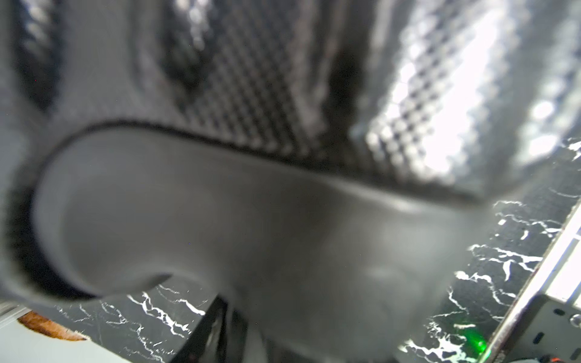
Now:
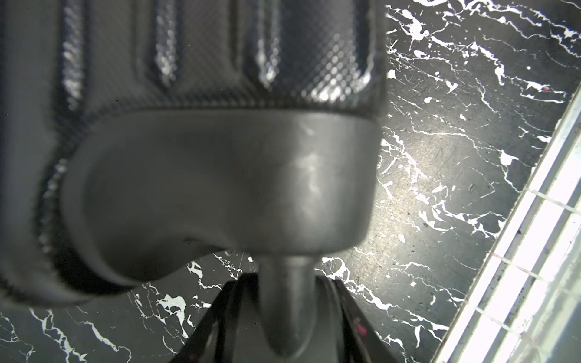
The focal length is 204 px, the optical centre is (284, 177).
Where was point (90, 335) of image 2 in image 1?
[189, 310]
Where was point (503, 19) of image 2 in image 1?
out of view
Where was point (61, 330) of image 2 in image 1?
[162, 309]
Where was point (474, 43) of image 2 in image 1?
out of view
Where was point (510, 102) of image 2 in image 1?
out of view
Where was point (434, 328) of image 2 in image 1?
[526, 261]
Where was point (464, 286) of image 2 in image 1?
[563, 216]
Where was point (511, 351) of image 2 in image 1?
out of view
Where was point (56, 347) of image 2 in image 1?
[162, 322]
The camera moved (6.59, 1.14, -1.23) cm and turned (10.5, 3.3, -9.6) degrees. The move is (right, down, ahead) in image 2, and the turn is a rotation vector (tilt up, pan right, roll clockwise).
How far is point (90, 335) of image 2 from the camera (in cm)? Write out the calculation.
Match in image 1: (189, 310)
Lens distortion: small, but non-square pixels can throw off triangulation
Estimated depth ~ 27.2 cm
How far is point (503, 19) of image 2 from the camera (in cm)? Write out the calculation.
Match in image 1: out of view, so can't triangulate
Estimated depth ~ 23.7 cm
